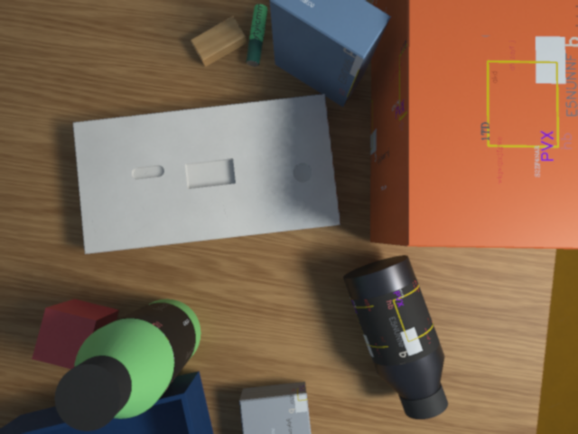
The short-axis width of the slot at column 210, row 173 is 18 mm.
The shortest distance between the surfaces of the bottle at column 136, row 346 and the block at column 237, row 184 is 40 mm.
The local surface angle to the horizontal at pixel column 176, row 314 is 90°.
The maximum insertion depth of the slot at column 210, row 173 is 5 mm.
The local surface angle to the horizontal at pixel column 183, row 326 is 90°.
